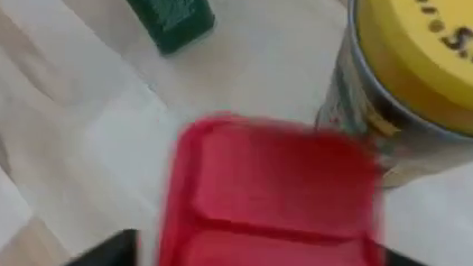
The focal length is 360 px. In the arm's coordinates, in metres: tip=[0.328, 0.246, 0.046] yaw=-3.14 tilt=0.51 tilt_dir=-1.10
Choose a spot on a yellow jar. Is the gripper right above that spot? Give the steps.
Yellow jar: at (439, 95)
Spot straight below the gripper: (237, 244)
Offset right in the picture ~ 0.040 m
Offset up in the picture ~ 0.028 m
Picture right, in the arm's axes = (cos(yaw), sin(yaw)) = (cos(-3.14), sin(-3.14)) = (-1.000, -0.002)
Picture up, in the arm's axes = (-sin(yaw), cos(yaw)) = (0.002, -1.000)
Move = offset right * picture right + offset up * picture up = 0.040 * (-1.000, -0.002) + 0.028 * (0.002, -1.000) = (-0.040, -0.028) m
Goal = tip + move = (0.328, 0.246) + (-0.040, -0.028) = (0.288, 0.218) m
Distance to move = sqrt((-0.040)**2 + (-0.028)**2) = 0.049 m
Lined up (within 0.02 m)? 0.049 >= 0.02, so no
